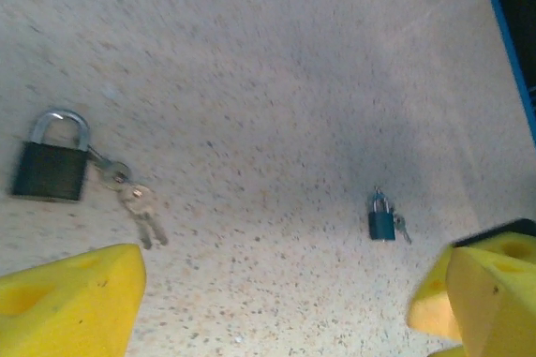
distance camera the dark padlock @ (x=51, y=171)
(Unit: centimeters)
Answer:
The dark padlock @ (x=51, y=171) sits about 18.6 centimeters away.
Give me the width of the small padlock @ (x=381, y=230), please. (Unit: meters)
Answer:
My estimate is 0.023 meters.
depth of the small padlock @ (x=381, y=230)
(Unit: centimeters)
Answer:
31.8 centimeters or so.
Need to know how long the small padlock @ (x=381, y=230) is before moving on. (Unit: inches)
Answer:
1.9 inches.
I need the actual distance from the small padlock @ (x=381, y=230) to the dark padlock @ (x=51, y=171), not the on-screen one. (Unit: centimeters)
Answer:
Roughly 25.2 centimeters in a straight line.
